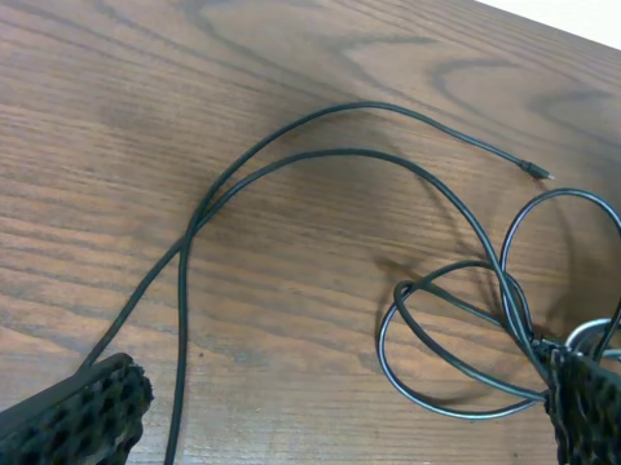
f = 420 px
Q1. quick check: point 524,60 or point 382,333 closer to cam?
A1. Should be point 382,333.

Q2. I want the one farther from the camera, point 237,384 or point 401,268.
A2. Point 401,268, it's more distant.

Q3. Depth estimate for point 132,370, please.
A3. 9.4cm or so.

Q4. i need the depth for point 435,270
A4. It's roughly 30.1cm from the lens.

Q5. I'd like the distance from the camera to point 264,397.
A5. The depth is 25.5cm.

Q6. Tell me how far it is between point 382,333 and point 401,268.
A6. 5.0cm

